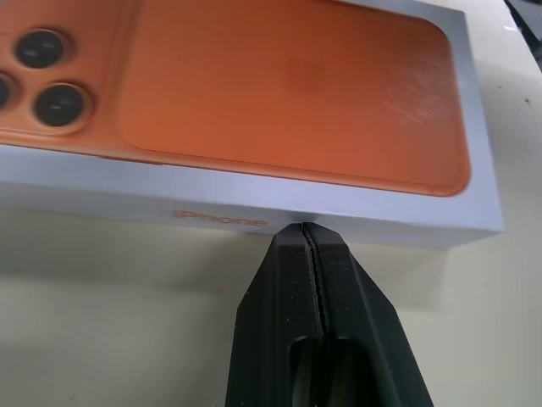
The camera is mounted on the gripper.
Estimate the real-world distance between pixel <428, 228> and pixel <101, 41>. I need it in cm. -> They're about 10.4 centimeters apart.
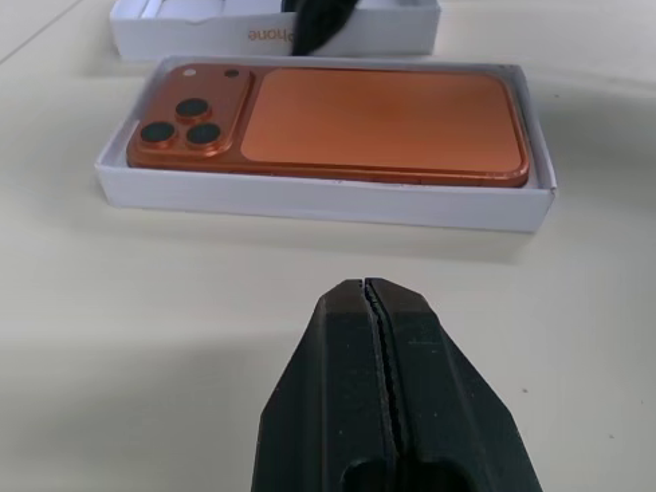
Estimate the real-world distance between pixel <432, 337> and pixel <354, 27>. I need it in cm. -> They're about 25.9 centimeters apart.
